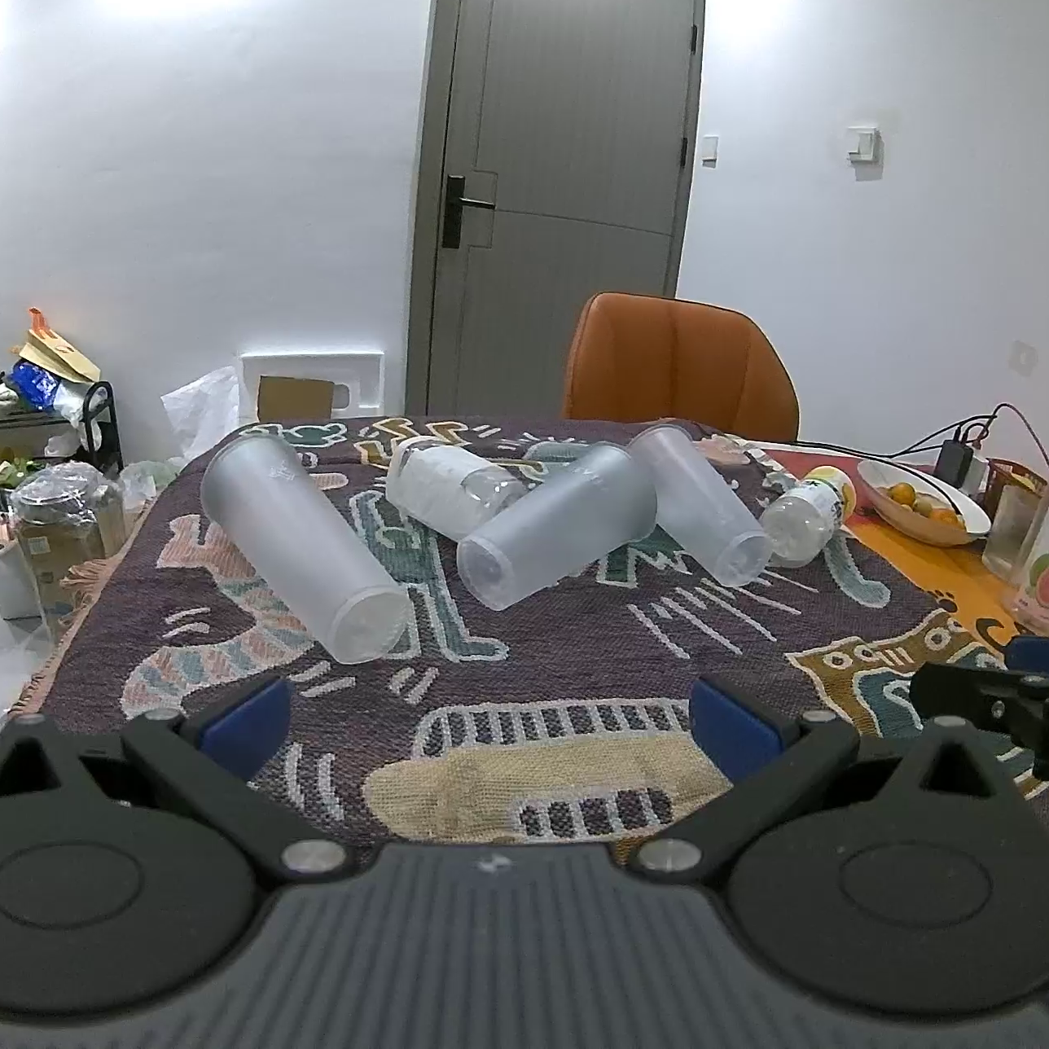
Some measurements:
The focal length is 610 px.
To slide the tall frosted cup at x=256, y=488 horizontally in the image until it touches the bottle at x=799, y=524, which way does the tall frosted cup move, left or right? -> right
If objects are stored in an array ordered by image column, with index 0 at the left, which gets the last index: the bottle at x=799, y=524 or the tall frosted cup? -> the bottle
